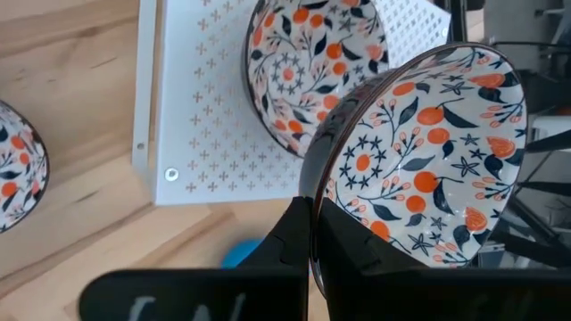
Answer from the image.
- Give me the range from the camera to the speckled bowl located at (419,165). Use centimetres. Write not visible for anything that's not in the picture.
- Approximately 16.4 cm
